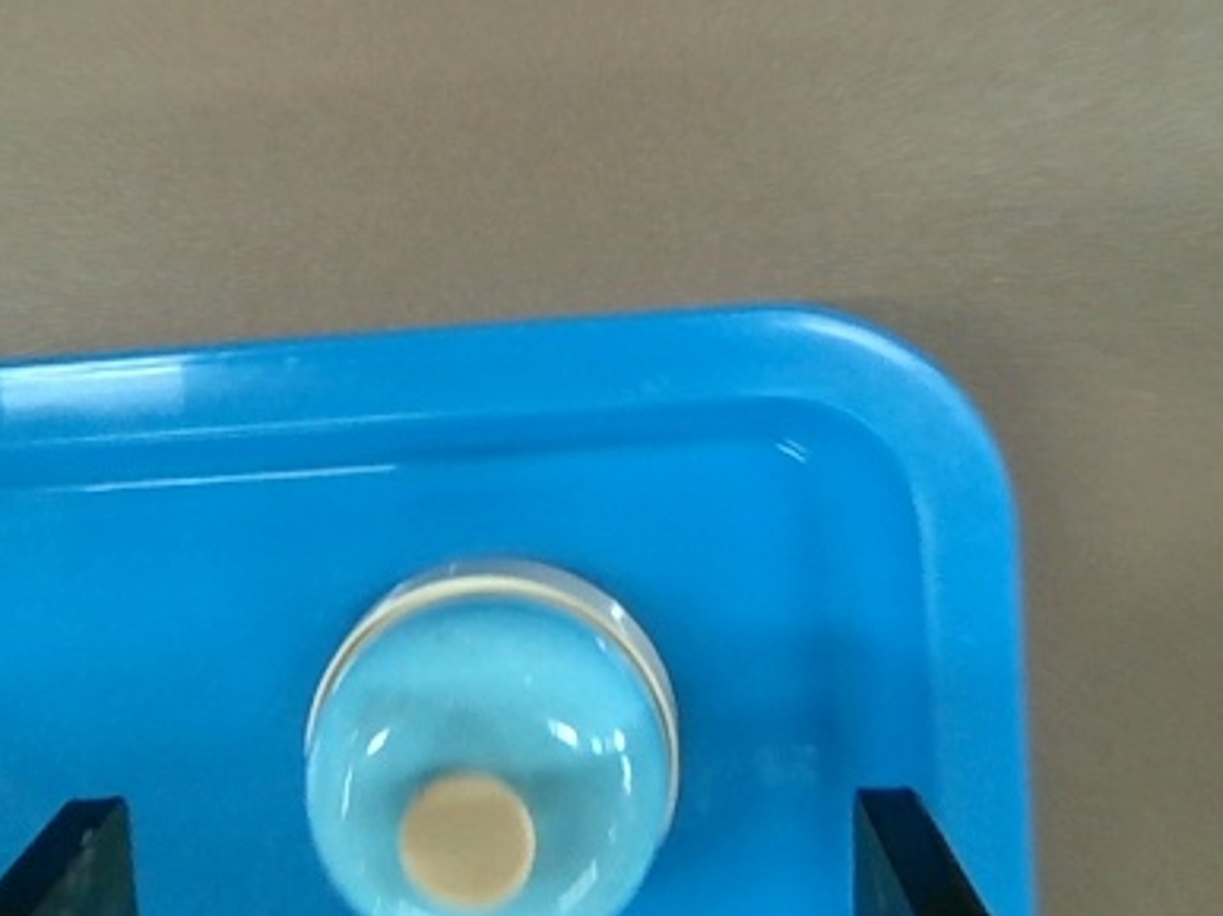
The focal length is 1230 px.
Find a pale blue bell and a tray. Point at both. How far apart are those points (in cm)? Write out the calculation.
Pale blue bell: pixel (492, 759), depth ≈ 17.6 cm
Tray: pixel (945, 521), depth ≈ 18.2 cm
Gap in the image plane ≈ 7.5 cm
Depth gap = 18.2 − 17.6 = 0.6 cm
Straight-line distance = √(gap in the image plane² + depth gap²) = √(7.5² + 0.6²) = 7.5 cm
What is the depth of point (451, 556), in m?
0.215
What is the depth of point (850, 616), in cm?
20.9
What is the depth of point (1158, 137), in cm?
20.7
